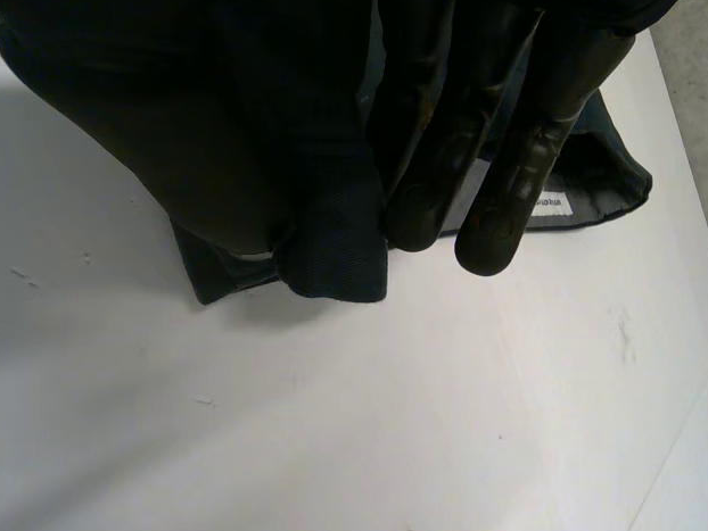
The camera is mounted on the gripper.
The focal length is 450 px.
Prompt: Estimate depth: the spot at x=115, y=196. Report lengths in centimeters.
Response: 13.5 cm.

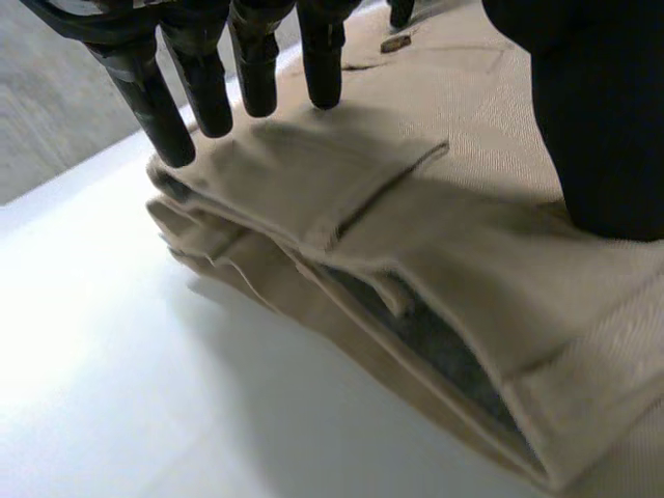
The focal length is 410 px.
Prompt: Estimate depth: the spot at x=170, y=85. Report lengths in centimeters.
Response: 59.7 cm.

